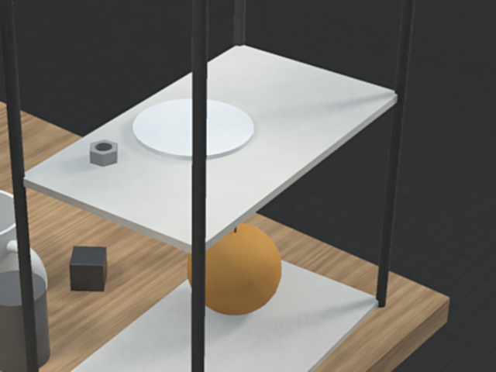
In this picture, how far from the camera is the surface at (200, 184)? Measure in metres. Round it.
0.81 m.
Of the coaster @ (173, 129) and the cube @ (88, 268), which has the smaller depth?
The coaster.
Tell me how far into the scene the nut @ (103, 153) sits, measured from the camera. Measure in metres. Round it.
0.92 m.
the surface at (70, 160) further from lens than the surface at (39, 146)
(Y/N)
N.
i need the depth for the surface at (130, 355)
Measure in metres. Round it.
1.06 m.
Along the viewing direction, how far away is the surface at (151, 105)? Measure in metres. Round it.
1.01 m.
Give the 3D distance separating the surface at (130, 355) and the coaster @ (173, 129). Measure in metres. Round it.
0.21 m.
